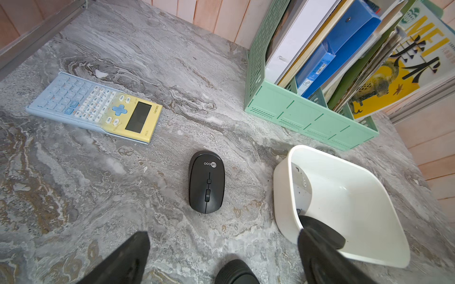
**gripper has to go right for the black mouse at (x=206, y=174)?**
No.

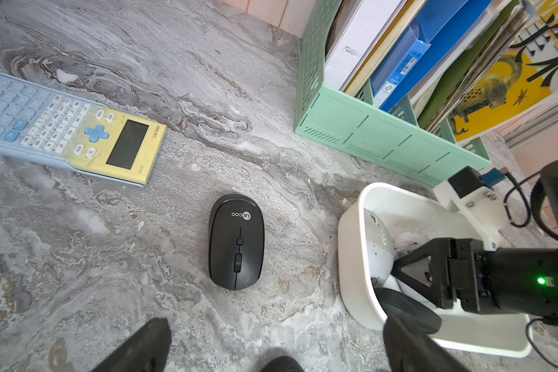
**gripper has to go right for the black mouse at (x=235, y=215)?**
No.

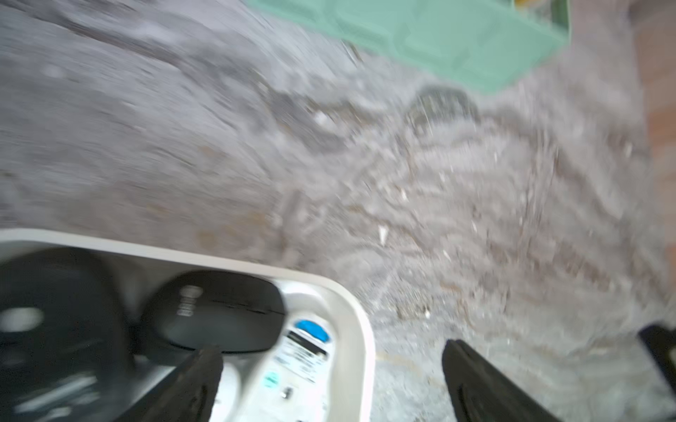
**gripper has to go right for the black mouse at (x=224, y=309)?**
No.

